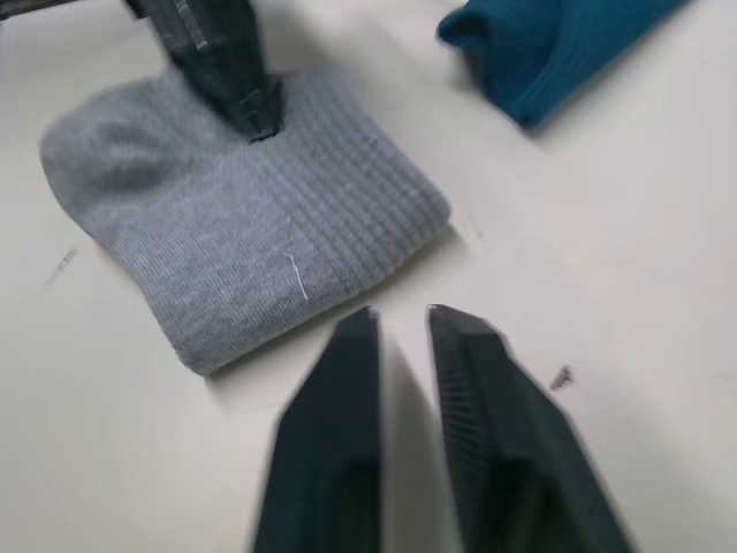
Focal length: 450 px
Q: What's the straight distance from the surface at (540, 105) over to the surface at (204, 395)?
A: 139 mm
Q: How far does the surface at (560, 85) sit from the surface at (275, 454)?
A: 147 mm
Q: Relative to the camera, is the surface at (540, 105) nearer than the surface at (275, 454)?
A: No
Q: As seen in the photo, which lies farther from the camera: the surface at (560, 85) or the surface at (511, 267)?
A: The surface at (560, 85)
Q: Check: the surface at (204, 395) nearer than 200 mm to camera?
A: Yes
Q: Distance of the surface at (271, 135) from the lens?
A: 140 mm
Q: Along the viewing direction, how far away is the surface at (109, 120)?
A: 131 mm
